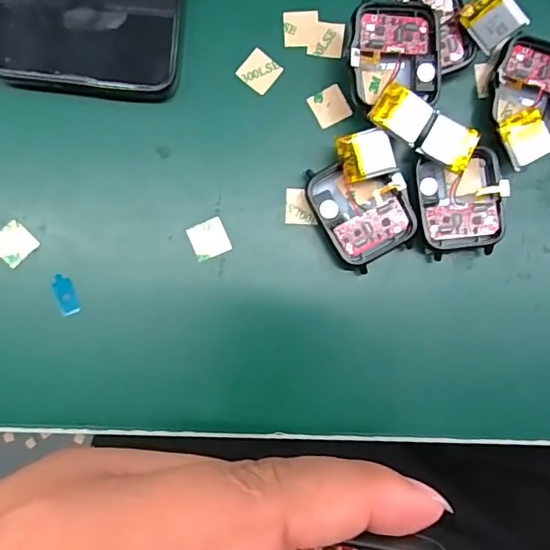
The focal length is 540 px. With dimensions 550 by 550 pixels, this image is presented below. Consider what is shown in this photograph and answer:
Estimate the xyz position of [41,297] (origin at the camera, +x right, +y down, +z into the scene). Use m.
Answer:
(-0.098, 0.009, 0.228)

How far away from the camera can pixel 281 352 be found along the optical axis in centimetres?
23.6

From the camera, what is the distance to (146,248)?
0.759ft

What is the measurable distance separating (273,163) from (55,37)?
0.336 ft

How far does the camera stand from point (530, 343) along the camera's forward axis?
0.241 m

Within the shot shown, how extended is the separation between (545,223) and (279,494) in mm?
193

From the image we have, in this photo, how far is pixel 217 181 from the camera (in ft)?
0.768

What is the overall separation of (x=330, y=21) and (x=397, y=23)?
3.3cm

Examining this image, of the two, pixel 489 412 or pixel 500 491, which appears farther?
pixel 500 491

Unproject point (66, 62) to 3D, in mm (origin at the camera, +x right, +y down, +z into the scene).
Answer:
(-85, -87, 221)

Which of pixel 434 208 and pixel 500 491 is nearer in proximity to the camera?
pixel 434 208

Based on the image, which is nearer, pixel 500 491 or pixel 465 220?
pixel 465 220

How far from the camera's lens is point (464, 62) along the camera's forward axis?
0.234 metres

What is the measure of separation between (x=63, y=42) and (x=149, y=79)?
39 millimetres

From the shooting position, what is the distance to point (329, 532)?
0.110 m

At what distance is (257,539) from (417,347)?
15.1 cm

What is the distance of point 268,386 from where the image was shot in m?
0.234

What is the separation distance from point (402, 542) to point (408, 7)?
19.9cm

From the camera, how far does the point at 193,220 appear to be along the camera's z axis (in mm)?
233

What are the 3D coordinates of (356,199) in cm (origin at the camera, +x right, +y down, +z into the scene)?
(3.5, -3.3, 23.6)

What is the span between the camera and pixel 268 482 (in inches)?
4.30
